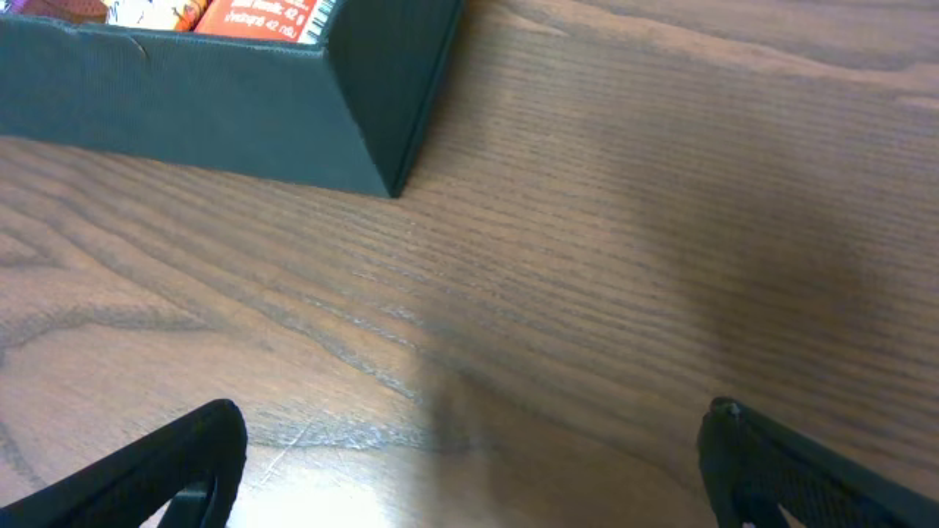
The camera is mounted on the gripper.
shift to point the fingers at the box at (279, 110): 0.061 meters left, 0.052 meters up
